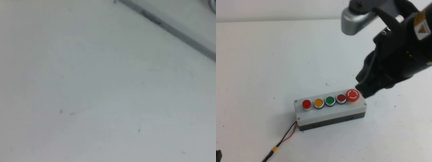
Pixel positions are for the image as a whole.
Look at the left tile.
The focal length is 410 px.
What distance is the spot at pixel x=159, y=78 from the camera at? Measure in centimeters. 41.5 centimetres
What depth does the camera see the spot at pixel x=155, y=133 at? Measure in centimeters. 41.0 centimetres
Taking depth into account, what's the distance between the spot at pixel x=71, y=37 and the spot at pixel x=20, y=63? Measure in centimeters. 5.9 centimetres
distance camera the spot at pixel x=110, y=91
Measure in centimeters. 41.8 centimetres
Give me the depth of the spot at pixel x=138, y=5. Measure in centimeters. 39.1 centimetres
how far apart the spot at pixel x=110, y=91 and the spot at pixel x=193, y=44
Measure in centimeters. 9.5 centimetres
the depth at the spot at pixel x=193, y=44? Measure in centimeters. 39.6 centimetres
